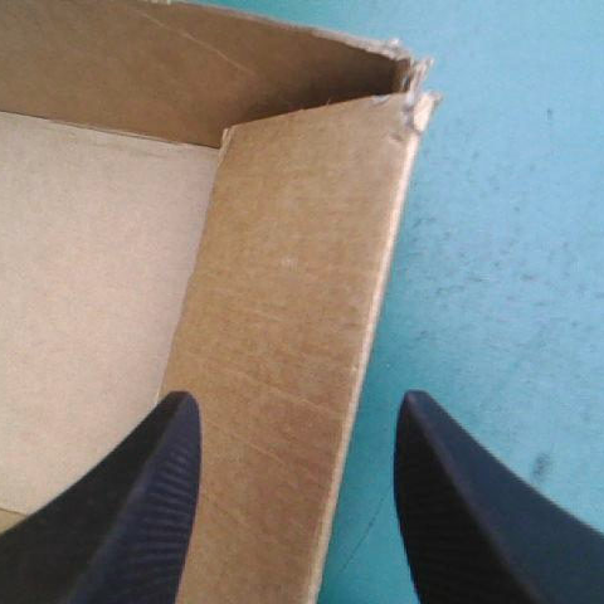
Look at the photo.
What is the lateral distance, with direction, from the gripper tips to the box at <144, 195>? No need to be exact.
0.07m to the left, more or less.

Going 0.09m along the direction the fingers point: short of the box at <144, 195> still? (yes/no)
Yes.

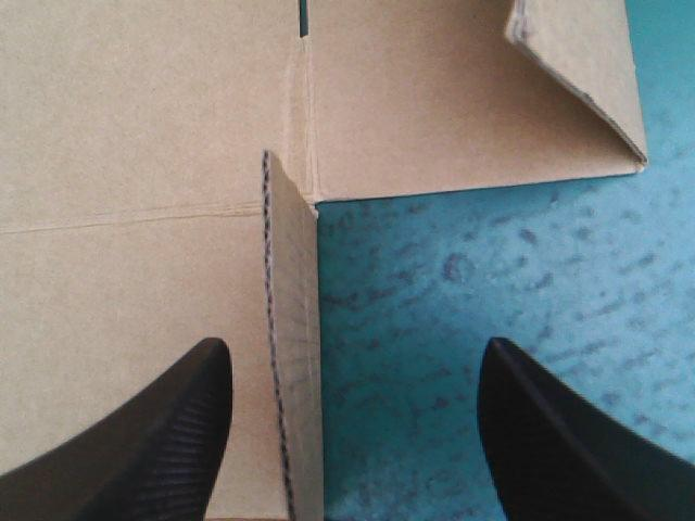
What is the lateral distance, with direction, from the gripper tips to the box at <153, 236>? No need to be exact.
0.07m to the left, more or less.

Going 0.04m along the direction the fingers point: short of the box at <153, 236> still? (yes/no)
Yes.

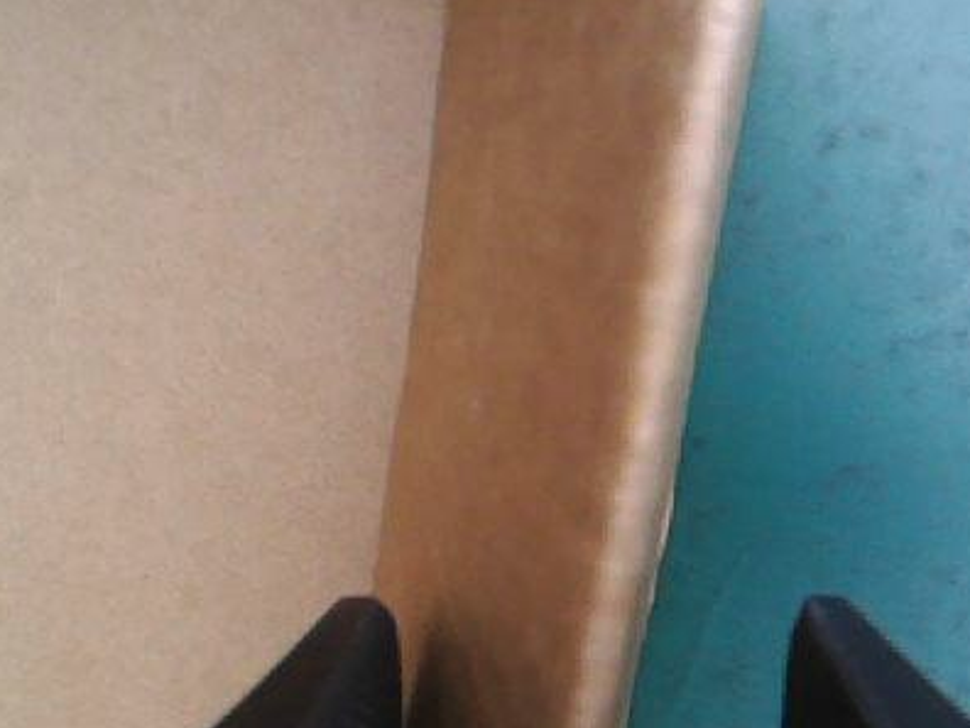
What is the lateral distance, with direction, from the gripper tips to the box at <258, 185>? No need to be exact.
0.05m to the left, more or less.

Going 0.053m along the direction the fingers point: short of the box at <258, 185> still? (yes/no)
Yes.

